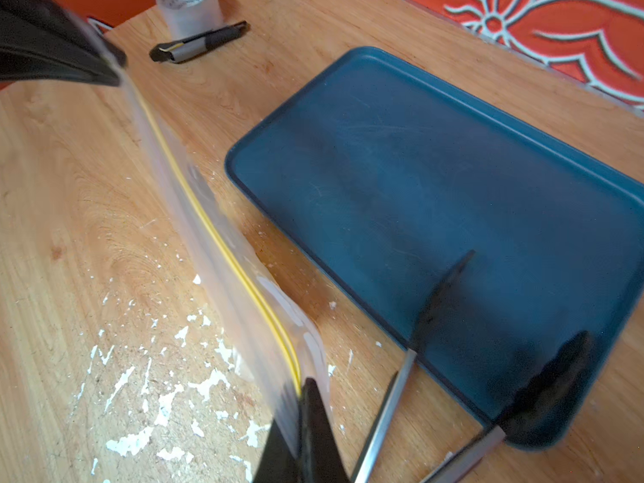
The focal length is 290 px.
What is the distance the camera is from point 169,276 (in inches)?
11.24

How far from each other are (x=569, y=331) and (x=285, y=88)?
39.4 centimetres

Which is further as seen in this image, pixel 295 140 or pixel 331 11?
pixel 331 11

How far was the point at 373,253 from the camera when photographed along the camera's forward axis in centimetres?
28.7

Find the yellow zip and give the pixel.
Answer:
(211, 231)

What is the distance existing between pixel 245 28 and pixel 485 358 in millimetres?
527

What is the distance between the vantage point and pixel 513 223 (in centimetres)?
29.7

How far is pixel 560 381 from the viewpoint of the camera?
9.36 inches

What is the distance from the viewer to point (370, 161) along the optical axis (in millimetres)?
330

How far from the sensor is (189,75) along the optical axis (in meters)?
0.410

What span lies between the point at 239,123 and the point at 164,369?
280 mm

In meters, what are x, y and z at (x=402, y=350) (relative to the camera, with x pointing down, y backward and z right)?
(0.087, -0.256, 0.068)

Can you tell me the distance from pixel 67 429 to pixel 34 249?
191mm

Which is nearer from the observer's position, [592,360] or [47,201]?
[592,360]

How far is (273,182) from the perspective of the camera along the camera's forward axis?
12.76 inches

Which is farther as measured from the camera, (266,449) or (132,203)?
(132,203)

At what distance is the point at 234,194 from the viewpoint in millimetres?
323

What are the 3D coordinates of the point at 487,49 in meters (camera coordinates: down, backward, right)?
(-0.247, -0.406, 0.226)
